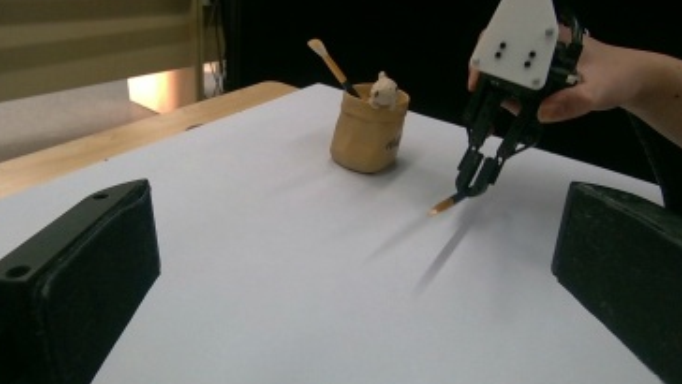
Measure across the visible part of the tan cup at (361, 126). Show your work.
Actual size ≈ 6.8 cm
Endpoints: (338, 120), (400, 136)
Size in pixels = √((400 − 338)² + (136 − 120)²) = 64 px
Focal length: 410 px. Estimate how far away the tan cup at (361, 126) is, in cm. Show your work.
Depth = focal length × actual size ÷ size in pixels = 410 × 6.8 ÷ 64 = 43.6 cm
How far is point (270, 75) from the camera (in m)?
1.553
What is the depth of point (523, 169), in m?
0.492
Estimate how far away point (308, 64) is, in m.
1.394
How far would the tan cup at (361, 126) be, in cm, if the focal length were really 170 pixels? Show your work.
Depth = focal length × actual size ÷ size in pixels = 170 × 6.8 ÷ 64 = 18.1 cm
